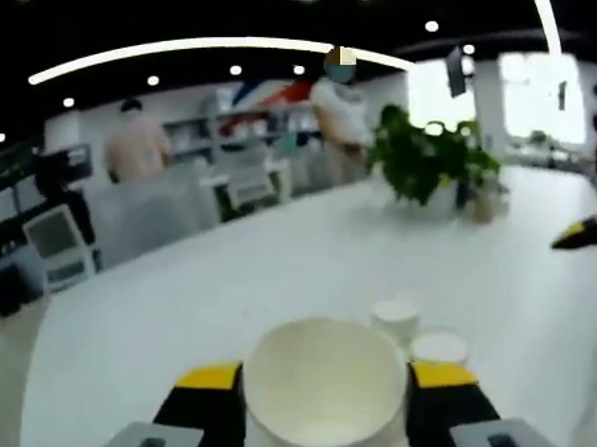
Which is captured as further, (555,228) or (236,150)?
(236,150)

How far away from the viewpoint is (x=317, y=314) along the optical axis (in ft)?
1.392

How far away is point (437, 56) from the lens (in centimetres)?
434.4

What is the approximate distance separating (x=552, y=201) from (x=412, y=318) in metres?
0.976

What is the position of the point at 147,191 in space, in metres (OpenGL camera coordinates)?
(-0.532, 0.121, -0.889)

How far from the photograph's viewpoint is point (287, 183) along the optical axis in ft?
9.503

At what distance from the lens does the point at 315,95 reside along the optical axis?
1.557 meters

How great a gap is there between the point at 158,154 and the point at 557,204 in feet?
8.172

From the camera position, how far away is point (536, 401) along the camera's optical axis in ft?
0.554

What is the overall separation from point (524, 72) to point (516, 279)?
523.9 cm

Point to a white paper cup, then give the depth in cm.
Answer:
[324, 394], 9.8 cm

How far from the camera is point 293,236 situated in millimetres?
799

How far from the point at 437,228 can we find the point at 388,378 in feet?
2.230

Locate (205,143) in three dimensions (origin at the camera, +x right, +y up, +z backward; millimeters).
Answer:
(-1627, 1410, -4627)

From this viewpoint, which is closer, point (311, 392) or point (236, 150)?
point (311, 392)

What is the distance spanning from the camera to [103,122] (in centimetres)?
359.5

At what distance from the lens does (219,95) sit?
467.1cm

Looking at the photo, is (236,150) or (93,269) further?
(236,150)
